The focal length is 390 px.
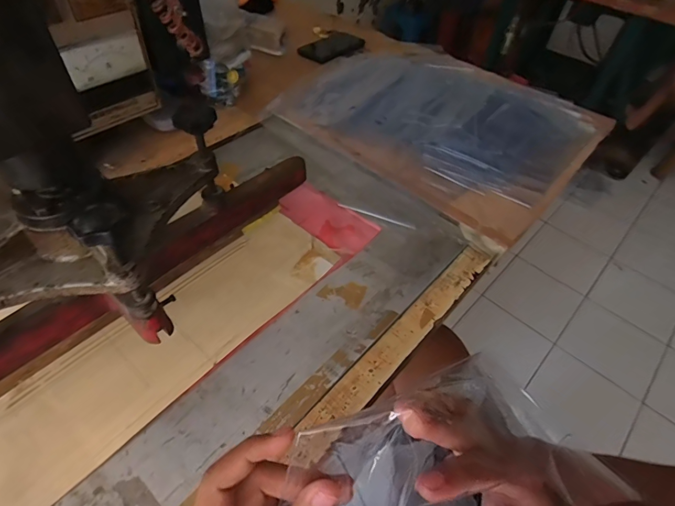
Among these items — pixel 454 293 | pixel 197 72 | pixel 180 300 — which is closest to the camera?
pixel 180 300

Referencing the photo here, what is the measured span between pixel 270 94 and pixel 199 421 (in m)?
0.60

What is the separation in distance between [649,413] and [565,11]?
2016 mm

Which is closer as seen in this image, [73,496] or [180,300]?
[73,496]

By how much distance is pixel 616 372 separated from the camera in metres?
1.44

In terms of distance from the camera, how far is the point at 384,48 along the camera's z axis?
918 mm

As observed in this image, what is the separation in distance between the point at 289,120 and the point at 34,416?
21.27 inches

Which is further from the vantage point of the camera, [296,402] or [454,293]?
[454,293]

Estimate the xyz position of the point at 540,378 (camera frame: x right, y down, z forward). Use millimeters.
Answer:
(779, 484, 1522)

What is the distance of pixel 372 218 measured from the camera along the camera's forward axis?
536 millimetres

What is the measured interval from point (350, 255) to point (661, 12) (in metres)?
2.08

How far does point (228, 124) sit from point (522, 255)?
1541mm

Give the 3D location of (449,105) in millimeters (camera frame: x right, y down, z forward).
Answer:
(206, -273, 721)

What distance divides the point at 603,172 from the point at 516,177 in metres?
2.25

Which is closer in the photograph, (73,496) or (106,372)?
(73,496)

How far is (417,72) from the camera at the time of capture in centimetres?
82.2

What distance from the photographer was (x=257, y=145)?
25.06 inches

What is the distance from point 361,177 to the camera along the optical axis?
0.60 metres

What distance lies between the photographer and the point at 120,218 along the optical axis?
0.24 meters

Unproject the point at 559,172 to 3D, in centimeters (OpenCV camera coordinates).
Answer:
(35.5, -13.0, 63.3)

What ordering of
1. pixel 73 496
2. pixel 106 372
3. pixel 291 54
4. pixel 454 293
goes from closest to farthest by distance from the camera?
1. pixel 73 496
2. pixel 106 372
3. pixel 454 293
4. pixel 291 54

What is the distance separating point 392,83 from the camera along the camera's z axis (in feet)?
2.56

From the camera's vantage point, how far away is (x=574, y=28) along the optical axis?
2.30 metres
